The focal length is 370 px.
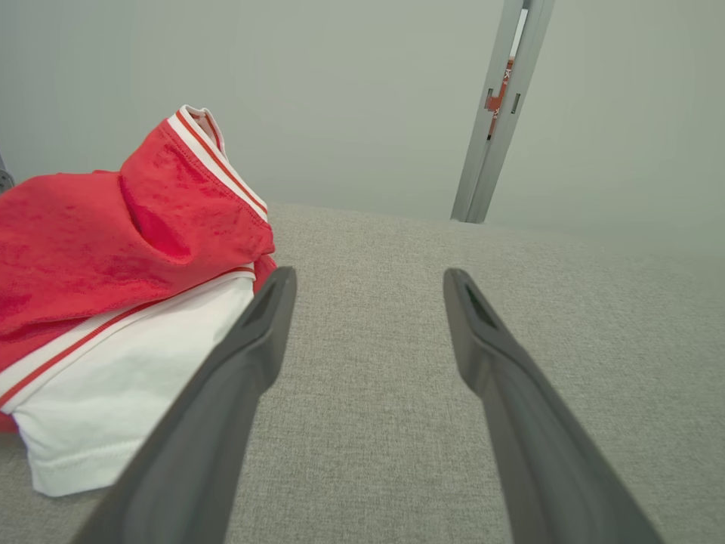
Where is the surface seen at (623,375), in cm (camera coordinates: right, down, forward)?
(18.7, 7.4, 26.5)

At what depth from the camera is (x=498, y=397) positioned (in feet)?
0.23

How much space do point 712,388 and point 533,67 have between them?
578mm

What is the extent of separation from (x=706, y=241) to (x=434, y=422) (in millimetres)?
940

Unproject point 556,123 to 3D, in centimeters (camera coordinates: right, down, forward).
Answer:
(36.4, -27.8, 68.1)

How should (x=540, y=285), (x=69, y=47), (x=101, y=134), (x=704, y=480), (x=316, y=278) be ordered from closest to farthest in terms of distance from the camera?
(x=704, y=480), (x=316, y=278), (x=540, y=285), (x=69, y=47), (x=101, y=134)

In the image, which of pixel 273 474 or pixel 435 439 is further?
pixel 435 439

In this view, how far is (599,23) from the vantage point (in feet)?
1.94

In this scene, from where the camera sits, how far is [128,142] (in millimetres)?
714

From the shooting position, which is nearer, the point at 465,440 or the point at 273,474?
the point at 273,474

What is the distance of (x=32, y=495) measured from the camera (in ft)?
0.55

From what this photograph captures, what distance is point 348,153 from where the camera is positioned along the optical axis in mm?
721

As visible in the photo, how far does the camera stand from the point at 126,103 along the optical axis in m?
0.67

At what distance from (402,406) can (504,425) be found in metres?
0.17

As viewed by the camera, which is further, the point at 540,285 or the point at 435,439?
the point at 540,285

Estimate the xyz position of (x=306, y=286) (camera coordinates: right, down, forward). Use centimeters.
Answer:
(-4.7, 1.2, 31.0)

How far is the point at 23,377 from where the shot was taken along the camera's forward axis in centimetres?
16.6

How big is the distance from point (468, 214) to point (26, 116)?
919 mm

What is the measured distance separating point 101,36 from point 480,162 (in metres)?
0.73

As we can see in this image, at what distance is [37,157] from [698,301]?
43.84 inches

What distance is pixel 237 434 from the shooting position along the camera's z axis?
69 millimetres

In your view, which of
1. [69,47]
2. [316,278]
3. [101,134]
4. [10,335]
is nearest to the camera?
[10,335]

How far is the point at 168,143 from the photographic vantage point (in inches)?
9.21
